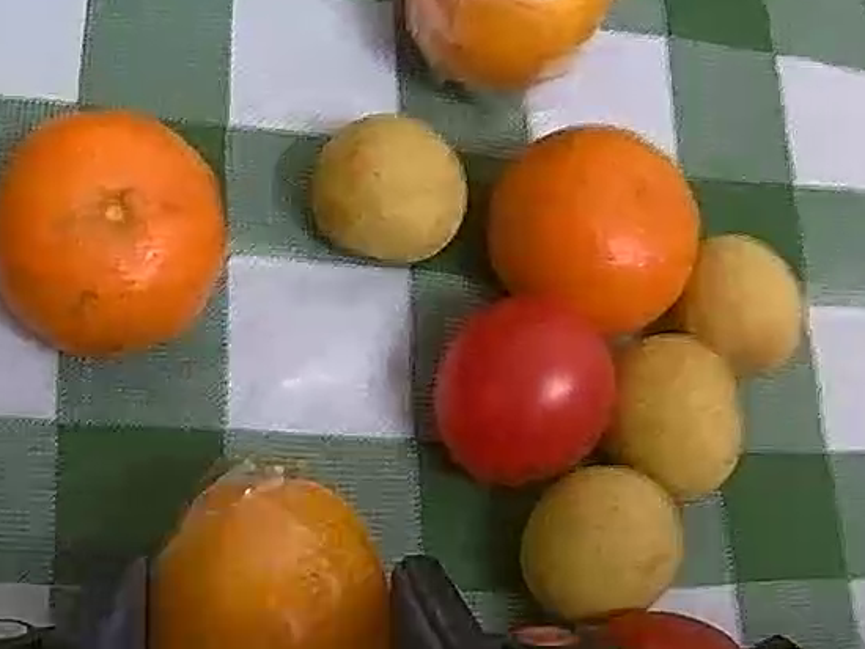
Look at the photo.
For a two-finger grasp, how wide is the red tomato at (521, 388)? Tell me briefly.
Approximately 31 millimetres.
Please determine how far apart the small yellow fruit at (599, 544) and the orange at (101, 225) are. Answer in a sentence.
That's roughly 93 millimetres.
What's the camera's distance to the red tomato at (521, 388)? Tell me briefly.
183 millimetres.
